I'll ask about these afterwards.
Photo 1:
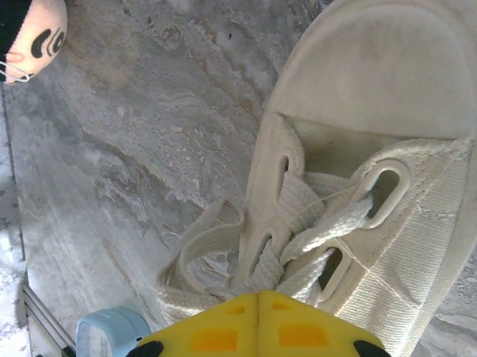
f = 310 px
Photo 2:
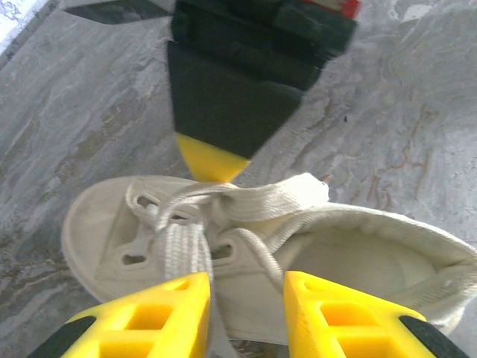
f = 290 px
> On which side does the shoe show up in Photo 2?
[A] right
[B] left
[B]
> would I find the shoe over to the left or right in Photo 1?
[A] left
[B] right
[B]
